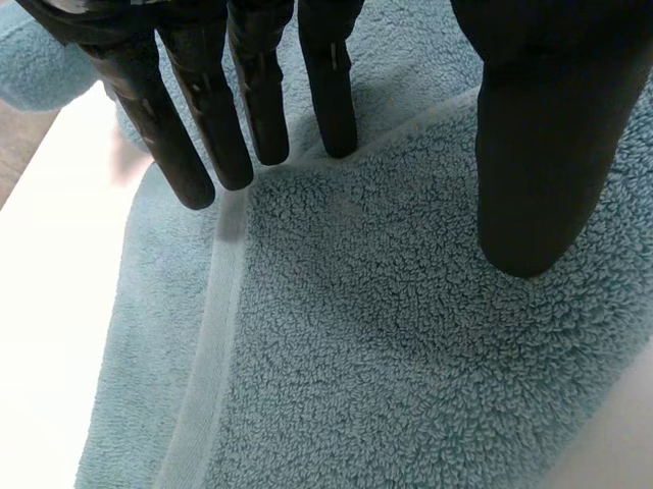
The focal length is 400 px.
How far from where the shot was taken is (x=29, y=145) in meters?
0.59

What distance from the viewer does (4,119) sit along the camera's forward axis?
0.56 meters

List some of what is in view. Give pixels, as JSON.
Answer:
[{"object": "towel", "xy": [387, 347]}]

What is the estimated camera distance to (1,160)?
1.845 ft

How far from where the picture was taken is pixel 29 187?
51.4cm

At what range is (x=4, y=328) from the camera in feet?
1.18
